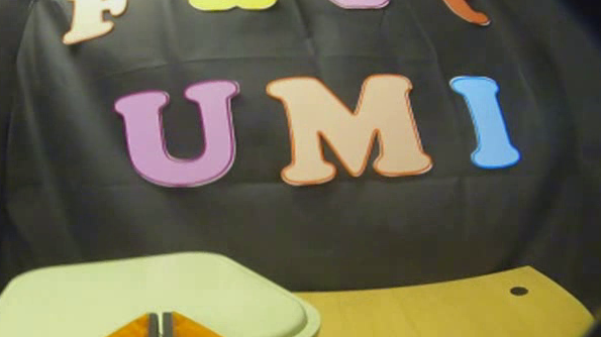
The actual distance between the spot at pixel (227, 175) and the spot at pixel (179, 120) is close to 0.186 m.
As the crow flies, the spot at pixel (43, 160) to the spot at pixel (122, 196) is 0.278 m.
Seen from the camera, the spot at pixel (227, 175) lies at a depth of 0.701 m.
